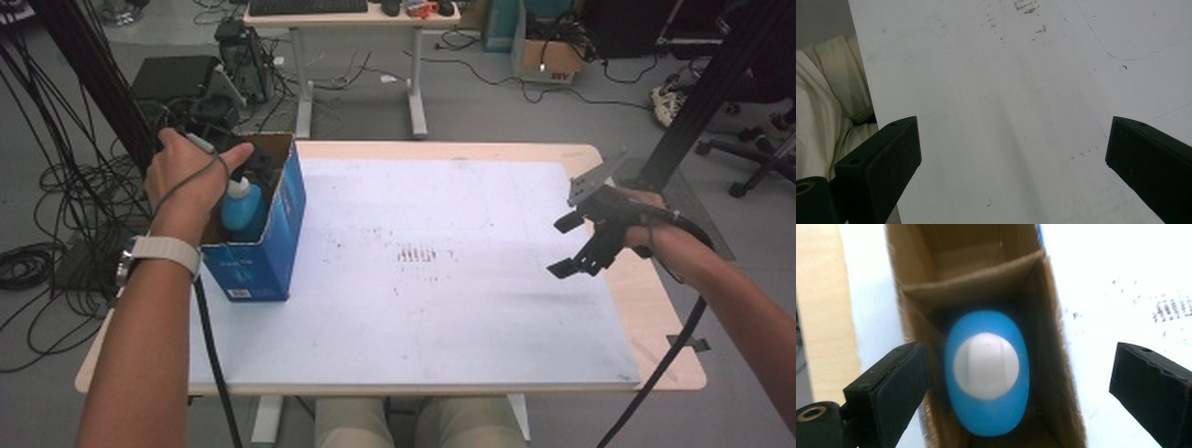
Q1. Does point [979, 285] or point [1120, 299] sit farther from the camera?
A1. Probably point [1120, 299].

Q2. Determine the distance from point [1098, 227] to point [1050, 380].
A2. 10.4 in

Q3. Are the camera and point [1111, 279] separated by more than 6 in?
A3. yes

